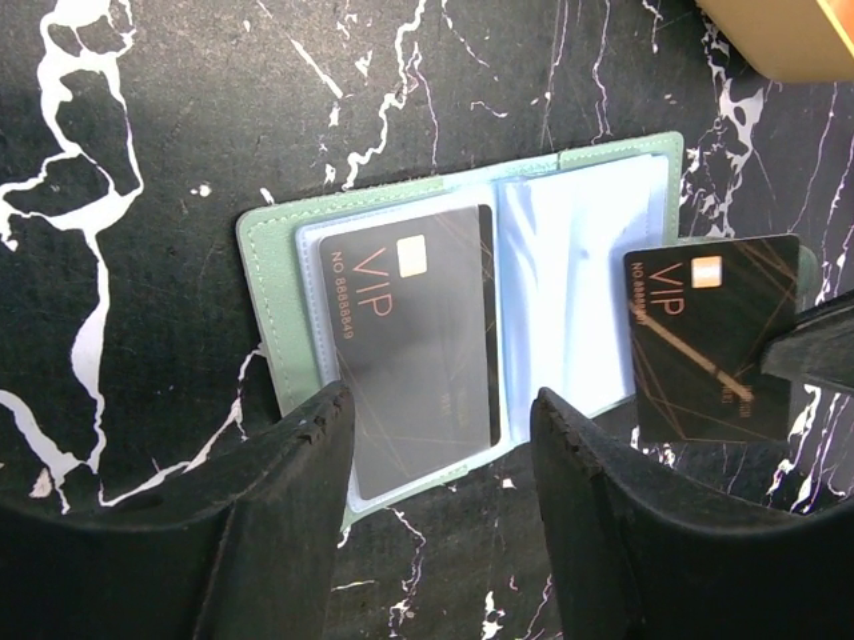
Relative to the gripper, how far over to the left or right is the stowed card at pixel 711,292? Give it in inches. Positive means right. +3.6
Relative to the gripper, how far over to the left or right is the card holder at pixel 582,203? Give it in inches. Positive means right. +1.8
If the hand keeps moving straight where it points, how far until the fingertips are level with the card holder at pixel 582,203? Give it in inches. 2.6
How much further along its pointing direction must the tool tip go to reach the level of the stowed card at pixel 711,292? Give it in inches. 2.0
